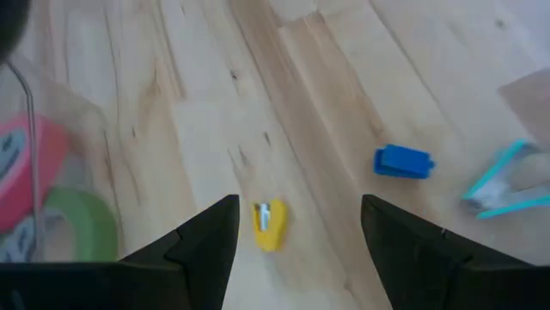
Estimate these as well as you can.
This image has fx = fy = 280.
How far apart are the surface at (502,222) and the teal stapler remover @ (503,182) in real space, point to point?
About 29 mm
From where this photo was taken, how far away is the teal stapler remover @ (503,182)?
About 181 mm
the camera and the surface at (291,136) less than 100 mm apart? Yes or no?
No
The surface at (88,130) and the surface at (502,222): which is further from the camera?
The surface at (88,130)
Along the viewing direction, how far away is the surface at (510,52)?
About 219 mm
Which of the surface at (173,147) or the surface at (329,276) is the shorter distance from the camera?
The surface at (329,276)
